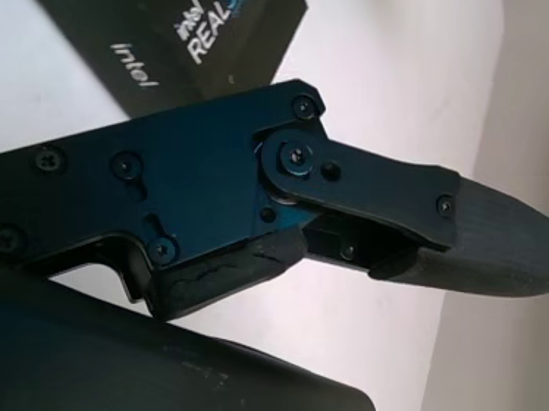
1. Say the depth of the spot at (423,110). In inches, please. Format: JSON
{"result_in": 23.5}
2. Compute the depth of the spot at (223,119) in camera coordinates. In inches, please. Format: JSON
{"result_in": 3.5}
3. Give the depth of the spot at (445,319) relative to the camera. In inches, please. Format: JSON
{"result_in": 32.6}
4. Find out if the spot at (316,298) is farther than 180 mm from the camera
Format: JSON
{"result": true}
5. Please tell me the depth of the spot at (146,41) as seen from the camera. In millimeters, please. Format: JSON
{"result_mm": 203}
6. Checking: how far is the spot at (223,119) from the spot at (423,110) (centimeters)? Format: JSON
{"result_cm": 54.2}
